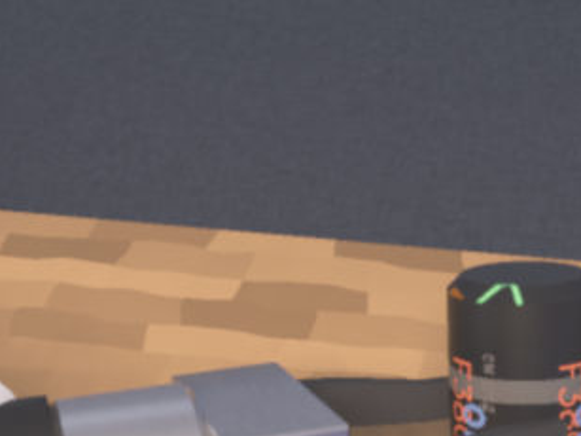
Straight-line distance, the jar at <527, 376> to the spot at <506, 234>?
A. 274.4 cm
B. 483.6 cm
C. 155.7 cm
D. 852.2 cm
Answer: C. 155.7 cm
Is the jar at <527, 376> in excess of 20 cm from the lens?
A. No
B. Yes
Answer: B. Yes
The spot at <457, 395> is how far from the spot at <500, 162>?
A. 92.5 cm
B. 49.7 cm
C. 172.4 cm
Answer: C. 172.4 cm
Report the depth value at the spot at <175, 18>.
A. 58.7 cm
B. 125.6 cm
C. 268.8 cm
D. 27.4 cm
Answer: C. 268.8 cm
